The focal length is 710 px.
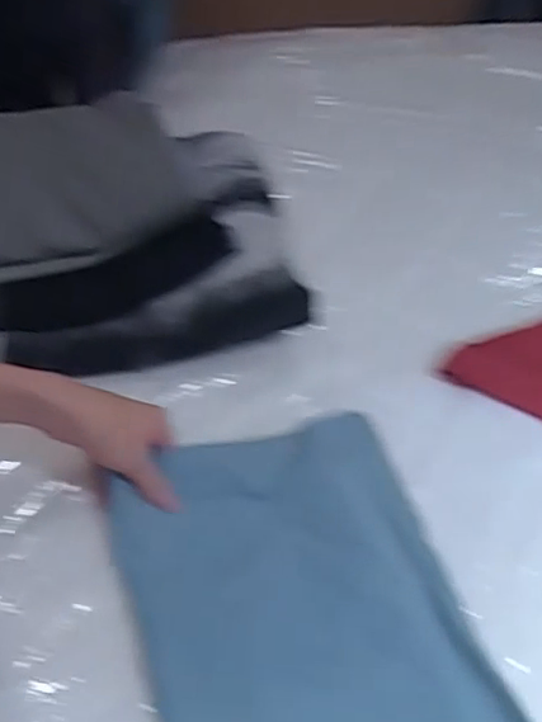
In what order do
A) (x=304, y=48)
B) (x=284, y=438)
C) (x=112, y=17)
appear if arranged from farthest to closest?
(x=304, y=48) → (x=112, y=17) → (x=284, y=438)

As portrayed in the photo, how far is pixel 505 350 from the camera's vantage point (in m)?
0.697

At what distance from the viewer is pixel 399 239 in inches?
31.04

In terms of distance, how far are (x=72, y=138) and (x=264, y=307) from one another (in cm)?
23.4

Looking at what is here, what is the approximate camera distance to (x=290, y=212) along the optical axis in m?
0.797

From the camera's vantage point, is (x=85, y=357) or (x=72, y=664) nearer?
(x=72, y=664)

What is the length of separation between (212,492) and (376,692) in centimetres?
18.6

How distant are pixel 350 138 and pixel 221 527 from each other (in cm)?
51.7

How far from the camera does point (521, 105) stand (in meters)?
0.960

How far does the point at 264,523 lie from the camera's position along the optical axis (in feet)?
1.833

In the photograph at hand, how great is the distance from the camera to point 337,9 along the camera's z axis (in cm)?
107.7

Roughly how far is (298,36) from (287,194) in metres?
0.357

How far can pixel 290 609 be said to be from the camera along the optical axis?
1.722 ft

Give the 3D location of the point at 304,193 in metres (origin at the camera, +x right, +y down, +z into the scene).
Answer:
(0.037, -0.191, 0.815)

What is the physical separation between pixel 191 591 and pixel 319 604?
0.313ft

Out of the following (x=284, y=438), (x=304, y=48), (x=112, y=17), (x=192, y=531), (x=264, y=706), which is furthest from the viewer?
(x=304, y=48)

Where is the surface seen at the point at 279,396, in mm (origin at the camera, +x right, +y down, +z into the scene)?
(8, 32, 651)

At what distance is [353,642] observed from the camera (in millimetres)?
514

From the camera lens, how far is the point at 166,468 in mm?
561

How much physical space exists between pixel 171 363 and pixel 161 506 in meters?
0.146

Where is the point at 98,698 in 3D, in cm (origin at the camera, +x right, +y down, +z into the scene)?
(-11.9, 23.3, 48.7)

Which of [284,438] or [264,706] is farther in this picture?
[284,438]

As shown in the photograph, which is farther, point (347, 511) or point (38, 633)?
point (347, 511)
